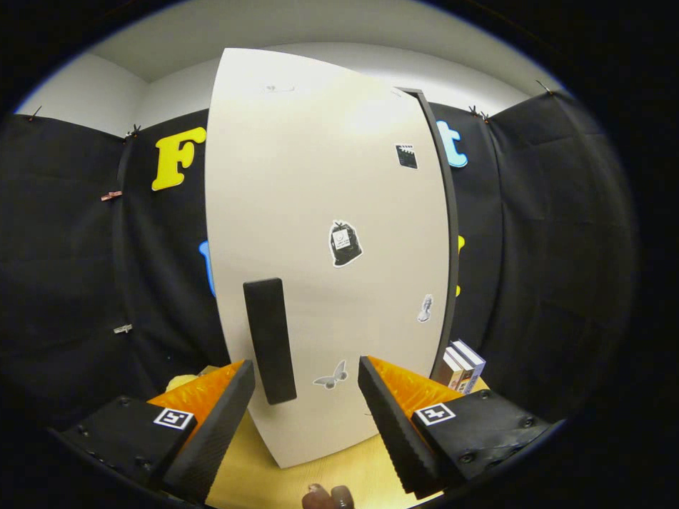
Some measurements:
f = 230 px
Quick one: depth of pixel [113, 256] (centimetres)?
Roughly 62.8 centimetres.
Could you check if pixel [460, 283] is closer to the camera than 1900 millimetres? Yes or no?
Yes.
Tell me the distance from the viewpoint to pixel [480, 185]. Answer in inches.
32.5 inches or so.
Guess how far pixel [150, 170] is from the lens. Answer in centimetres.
Estimated at 67.8 centimetres.
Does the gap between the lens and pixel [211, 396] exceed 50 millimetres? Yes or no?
Yes.
